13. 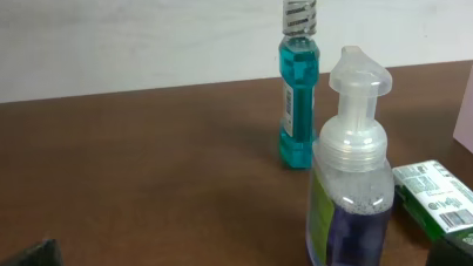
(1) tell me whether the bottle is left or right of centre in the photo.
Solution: Right
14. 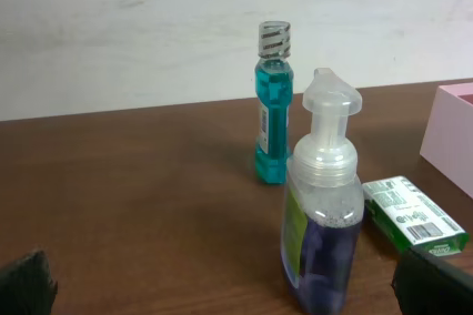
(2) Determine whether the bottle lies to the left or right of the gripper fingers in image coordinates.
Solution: Right
